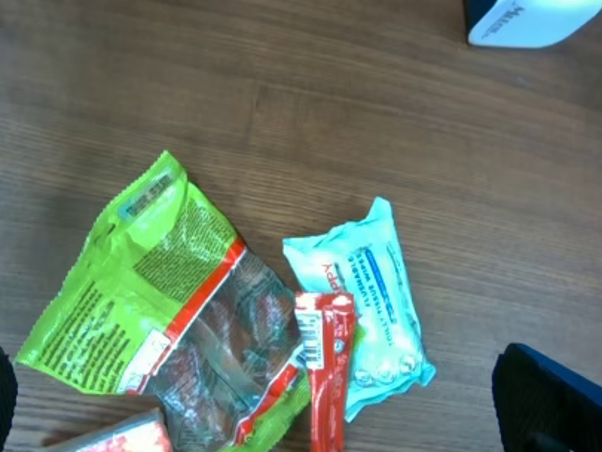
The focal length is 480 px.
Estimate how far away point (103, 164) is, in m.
0.309
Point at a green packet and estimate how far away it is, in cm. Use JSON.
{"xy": [168, 324], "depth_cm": 26.4}
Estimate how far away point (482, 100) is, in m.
0.375
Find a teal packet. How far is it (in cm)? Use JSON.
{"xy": [347, 260], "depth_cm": 30.4}
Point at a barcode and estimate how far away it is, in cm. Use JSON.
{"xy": [306, 317], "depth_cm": 28.0}
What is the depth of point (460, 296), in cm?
34.8
